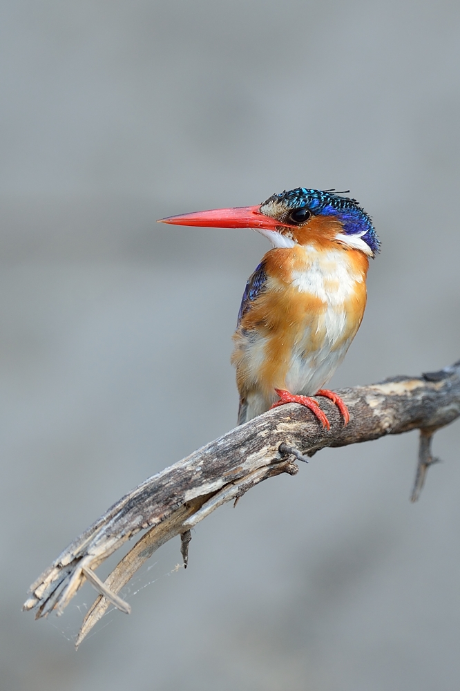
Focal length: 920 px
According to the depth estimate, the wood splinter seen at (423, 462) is 37.7 centimeters from the camera.
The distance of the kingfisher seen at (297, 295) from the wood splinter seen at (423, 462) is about 10.5 centimeters.
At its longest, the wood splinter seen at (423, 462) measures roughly 2.9 centimeters.
